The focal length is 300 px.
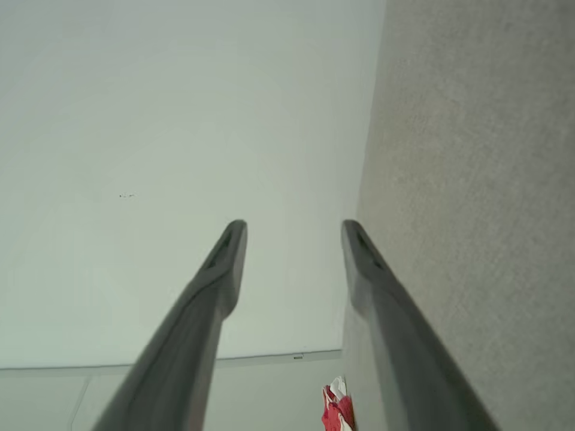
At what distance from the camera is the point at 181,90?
1.761 feet

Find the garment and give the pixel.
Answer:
(337, 409)

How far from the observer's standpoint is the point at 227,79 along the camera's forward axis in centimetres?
53.5

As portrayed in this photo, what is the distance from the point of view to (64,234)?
0.655m

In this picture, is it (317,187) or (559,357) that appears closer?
(559,357)

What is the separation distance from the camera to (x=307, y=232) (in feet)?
2.315

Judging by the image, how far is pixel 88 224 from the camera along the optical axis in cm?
65.0

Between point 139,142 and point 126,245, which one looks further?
point 126,245

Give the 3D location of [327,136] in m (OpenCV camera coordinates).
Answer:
(0.081, -0.163, 0.593)

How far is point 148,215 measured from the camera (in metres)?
0.652

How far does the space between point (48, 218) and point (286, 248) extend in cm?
53.6

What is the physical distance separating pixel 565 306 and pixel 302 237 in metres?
0.607

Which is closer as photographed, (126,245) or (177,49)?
(177,49)

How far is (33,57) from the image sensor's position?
49.0cm

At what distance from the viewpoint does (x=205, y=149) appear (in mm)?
590

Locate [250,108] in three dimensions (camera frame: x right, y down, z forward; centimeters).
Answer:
(-7.2, -20.8, 56.1)

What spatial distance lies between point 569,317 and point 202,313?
13.8 centimetres

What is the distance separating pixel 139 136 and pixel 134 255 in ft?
0.979
